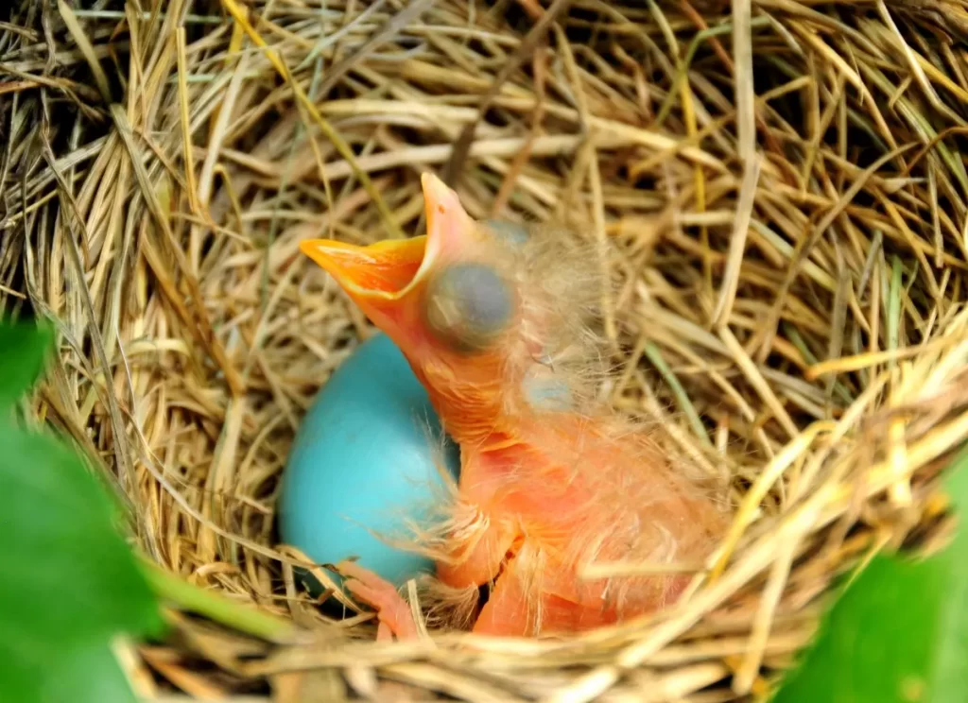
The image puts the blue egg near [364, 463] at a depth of 13.3 cm.
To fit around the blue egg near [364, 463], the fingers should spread 2.4 cm.
